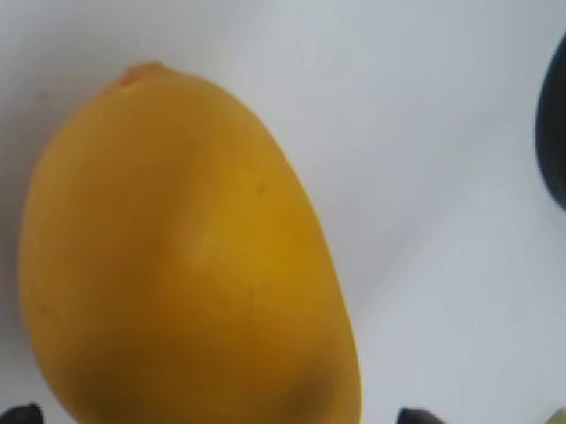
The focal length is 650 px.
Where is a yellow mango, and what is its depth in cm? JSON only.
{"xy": [190, 327], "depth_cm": 11.2}
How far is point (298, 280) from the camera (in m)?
0.12
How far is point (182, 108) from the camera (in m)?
0.11
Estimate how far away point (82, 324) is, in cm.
11.5
